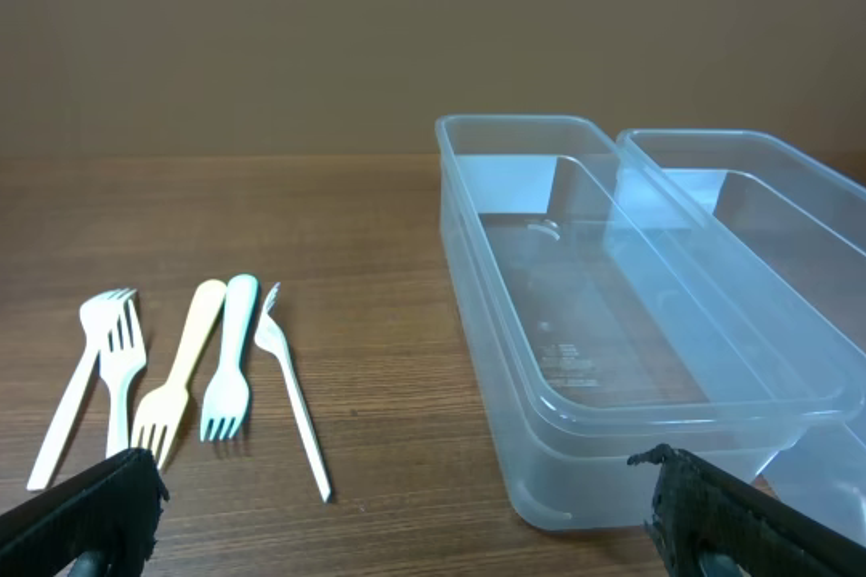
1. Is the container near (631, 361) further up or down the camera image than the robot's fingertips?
up
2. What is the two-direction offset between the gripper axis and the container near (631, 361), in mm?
right 147 millimetres / down 123 millimetres
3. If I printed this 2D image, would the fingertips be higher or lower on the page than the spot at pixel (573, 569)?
higher
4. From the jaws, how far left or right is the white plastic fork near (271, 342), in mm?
left 90 millimetres
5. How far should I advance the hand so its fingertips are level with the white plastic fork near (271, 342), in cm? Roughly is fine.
22 centimetres
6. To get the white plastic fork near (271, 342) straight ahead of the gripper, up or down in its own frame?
down
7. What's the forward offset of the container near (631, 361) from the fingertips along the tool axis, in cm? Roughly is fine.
22 centimetres
